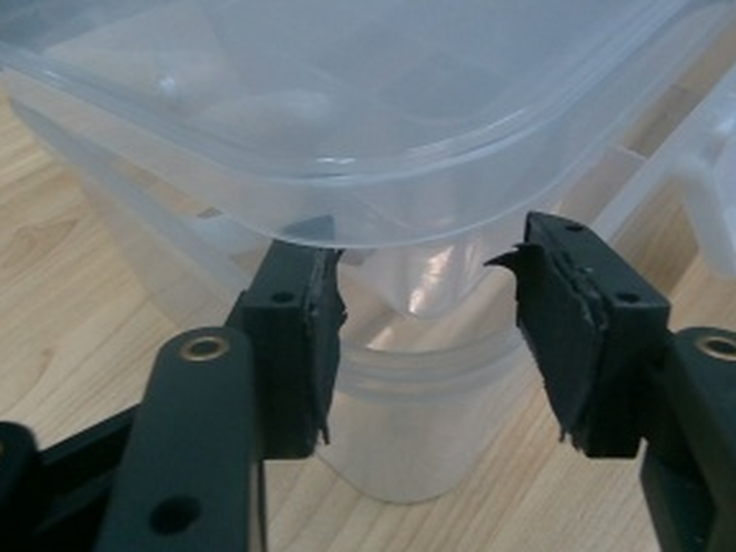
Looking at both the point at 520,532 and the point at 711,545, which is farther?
the point at 520,532

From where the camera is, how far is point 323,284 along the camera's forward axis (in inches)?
3.52

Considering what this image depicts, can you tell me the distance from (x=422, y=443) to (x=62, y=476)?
103 millimetres

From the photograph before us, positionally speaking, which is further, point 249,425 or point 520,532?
point 520,532

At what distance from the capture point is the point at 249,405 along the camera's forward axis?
0.07 metres

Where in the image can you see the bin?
(359, 62)

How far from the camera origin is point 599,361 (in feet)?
0.26

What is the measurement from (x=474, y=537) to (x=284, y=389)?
12.9cm

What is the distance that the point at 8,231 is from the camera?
28.0cm

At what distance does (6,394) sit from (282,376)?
0.19m

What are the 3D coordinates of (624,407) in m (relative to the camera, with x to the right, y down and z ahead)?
(0.038, 0.020, 0.081)

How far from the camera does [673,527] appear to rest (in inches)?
2.68

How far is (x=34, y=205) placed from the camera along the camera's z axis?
0.954ft

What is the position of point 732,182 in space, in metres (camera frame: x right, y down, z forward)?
(0.108, -0.028, 0.159)

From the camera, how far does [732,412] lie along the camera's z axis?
61mm

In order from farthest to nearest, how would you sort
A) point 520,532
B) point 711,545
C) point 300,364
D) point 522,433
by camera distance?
point 522,433, point 520,532, point 300,364, point 711,545

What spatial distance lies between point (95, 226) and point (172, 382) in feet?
0.79

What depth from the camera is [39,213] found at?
0.942 ft
